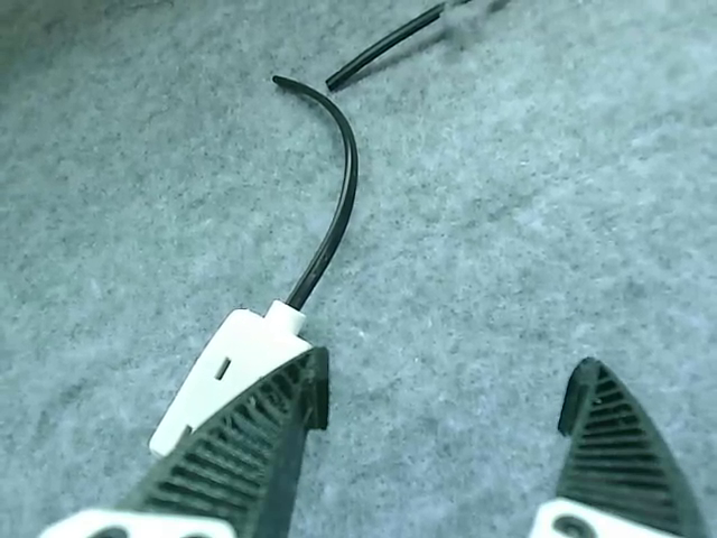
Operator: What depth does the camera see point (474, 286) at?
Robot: Around 15.7 centimetres
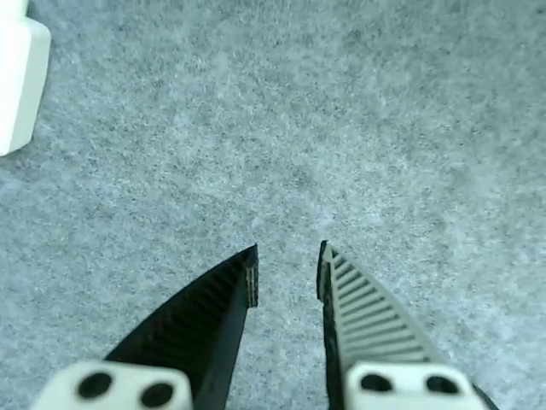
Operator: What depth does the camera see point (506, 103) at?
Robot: Around 15.3 centimetres
